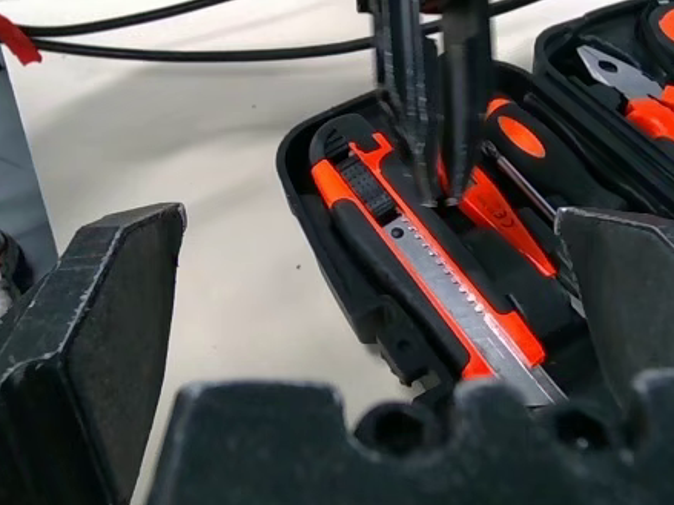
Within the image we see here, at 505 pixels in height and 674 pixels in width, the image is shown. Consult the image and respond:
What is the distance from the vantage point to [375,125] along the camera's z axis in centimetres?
29.1

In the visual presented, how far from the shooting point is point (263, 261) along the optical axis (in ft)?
0.904

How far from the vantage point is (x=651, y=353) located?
77mm

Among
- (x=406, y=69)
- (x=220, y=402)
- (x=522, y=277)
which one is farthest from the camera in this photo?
(x=522, y=277)

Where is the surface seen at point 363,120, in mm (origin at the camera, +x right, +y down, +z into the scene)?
(13, -64, 291)

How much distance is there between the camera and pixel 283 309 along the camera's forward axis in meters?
0.261

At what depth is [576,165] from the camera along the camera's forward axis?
10.48 inches

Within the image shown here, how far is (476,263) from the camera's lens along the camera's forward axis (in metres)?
0.238

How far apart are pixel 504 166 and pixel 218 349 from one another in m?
0.148

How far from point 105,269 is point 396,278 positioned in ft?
0.581

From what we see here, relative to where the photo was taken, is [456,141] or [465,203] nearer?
[456,141]

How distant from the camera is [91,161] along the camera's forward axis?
0.320 metres

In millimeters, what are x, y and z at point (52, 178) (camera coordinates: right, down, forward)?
(-149, -39, 315)

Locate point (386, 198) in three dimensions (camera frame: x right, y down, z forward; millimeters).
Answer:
(21, -23, 258)

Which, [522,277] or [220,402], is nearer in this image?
[220,402]

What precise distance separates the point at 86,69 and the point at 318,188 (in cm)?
19.4

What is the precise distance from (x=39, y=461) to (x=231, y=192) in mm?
245

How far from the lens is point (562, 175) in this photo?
264mm

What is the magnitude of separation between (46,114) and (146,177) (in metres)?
0.089

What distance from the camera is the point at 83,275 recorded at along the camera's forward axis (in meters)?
0.068

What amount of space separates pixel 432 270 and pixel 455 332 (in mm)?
26

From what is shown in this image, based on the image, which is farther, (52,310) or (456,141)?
(456,141)

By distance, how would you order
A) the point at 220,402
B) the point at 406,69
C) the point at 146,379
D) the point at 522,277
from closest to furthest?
the point at 220,402
the point at 146,379
the point at 406,69
the point at 522,277
